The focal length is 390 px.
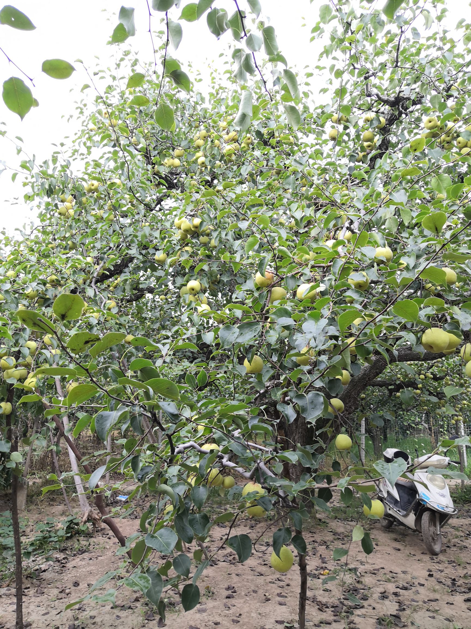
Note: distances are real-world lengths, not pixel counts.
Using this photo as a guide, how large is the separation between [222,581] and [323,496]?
98.7 inches

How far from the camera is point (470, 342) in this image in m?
1.55

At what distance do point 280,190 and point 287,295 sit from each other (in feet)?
4.26

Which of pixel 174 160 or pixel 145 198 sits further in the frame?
pixel 174 160

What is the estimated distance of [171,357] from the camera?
2.13 m

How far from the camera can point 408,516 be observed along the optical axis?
4465 millimetres

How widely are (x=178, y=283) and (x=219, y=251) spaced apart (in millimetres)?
455

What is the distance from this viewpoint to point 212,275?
2.75 meters

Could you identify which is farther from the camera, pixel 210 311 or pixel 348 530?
pixel 348 530

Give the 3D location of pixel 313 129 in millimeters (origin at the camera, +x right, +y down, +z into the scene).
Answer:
(615, -1466, 3119)

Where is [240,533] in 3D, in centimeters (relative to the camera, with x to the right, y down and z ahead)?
(6, 263, 475)

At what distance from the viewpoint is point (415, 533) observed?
4953mm

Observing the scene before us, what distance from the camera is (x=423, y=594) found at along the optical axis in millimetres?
3037

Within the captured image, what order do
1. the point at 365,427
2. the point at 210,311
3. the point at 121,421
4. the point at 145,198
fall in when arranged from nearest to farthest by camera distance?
the point at 121,421
the point at 210,311
the point at 145,198
the point at 365,427

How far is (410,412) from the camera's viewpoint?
1146 cm

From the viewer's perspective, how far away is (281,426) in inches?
123

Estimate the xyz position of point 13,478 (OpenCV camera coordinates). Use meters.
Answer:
(-1.21, 0.89, 2.14)

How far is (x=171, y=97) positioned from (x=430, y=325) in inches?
71.4

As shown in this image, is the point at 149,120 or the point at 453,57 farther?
the point at 149,120

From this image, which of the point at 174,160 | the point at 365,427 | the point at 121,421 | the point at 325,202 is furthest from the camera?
the point at 365,427

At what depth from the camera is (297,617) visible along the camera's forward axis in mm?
2564

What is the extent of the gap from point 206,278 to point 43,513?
15.2ft

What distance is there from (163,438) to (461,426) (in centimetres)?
1028
